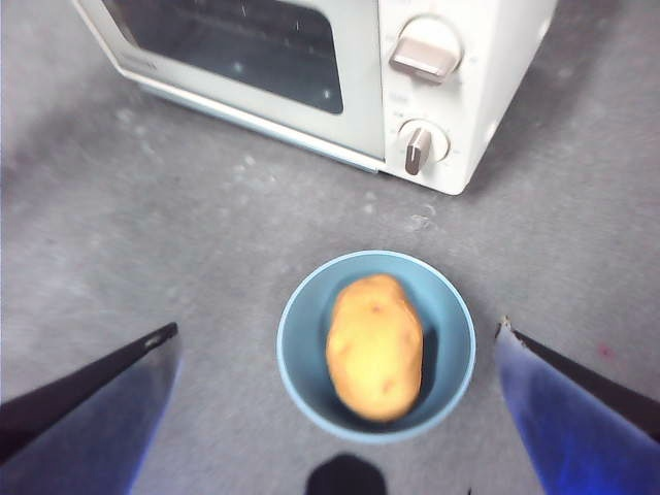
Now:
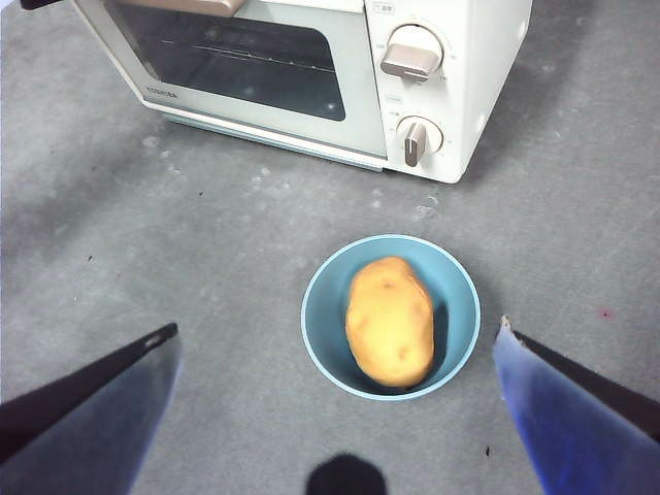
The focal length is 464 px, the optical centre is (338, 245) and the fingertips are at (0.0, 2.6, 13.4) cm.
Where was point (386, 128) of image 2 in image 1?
[387, 128]
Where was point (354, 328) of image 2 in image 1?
[335, 353]
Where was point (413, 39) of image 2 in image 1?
[428, 35]
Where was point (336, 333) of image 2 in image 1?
[315, 354]
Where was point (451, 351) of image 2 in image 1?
[438, 384]
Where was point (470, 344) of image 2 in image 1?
[461, 382]
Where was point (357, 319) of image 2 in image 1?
[339, 343]
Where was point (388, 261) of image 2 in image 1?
[378, 280]
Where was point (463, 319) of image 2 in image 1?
[454, 349]
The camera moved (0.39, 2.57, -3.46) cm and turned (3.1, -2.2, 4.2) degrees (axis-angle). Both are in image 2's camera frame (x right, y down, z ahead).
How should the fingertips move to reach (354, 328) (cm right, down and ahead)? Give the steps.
Same point in image 1: (335, 353)
Lens distortion: small
With the camera's turn undone = (335, 353) rotated by (-3.1, 2.2, -4.2) degrees = (362, 379)
Parallax in y = 379 - 328 = 51 px
Pixels from centre = 379 - 245 = 134 px
Depth = (focal length · move down - pixels from centre · move ahead) / parallax = (464 · 2.57 - 134 · (-3.46)) / 51 = (1192.48 - (-463.64)) / 51 = 1656.12 / 51 = 32.5 cm
Right of the camera = (x - centre x) · depth / focal length = (354 - 338) · 32.5 / 464 = 1.1 cm
Down from the camera = (y - centre y) · depth / focal length = (328 - 245) · 32.5 / 464 = 5.8 cm
Offset = (right, down, depth) - fingertips = (1.1, 5.8, 32.5) - (0.0, 2.6, 13.4) = (1.1, 3.2, 19.1) cm
If I closed now, would that point be between the fingertips? no
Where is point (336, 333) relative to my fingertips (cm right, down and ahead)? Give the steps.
Same point in image 1: (315, 354)
Lens distortion: small
With the camera's turn undone = (315, 354) rotated by (-3.1, 2.2, -4.2) degrees = (342, 381)
Parallax in y = 381 - 333 = 48 px
Pixels from centre = 381 - 245 = 136 px
Depth = (focal length · move down - pixels from centre · move ahead) / parallax = (464 · 2.57 - 136 · (-3.46)) / 48 = (1192.48 - (-470.56)) / 48 = 1663.04 / 48 = 34.6 cm
Right of the camera = (x - centre x) · depth / focal length = (336 - 338) · 34.6 / 464 = -0.1 cm
Down from the camera = (y - centre y) · depth / focal length = (333 - 245) · 34.6 / 464 = 6.6 cm
Offset = (right, down, depth) - fingertips = (-0.1, 6.6, 34.6) - (0.0, 2.6, 13.4) = (-0.1, 4.0, 21.2) cm
If I closed now, would that point be between the fingertips? no
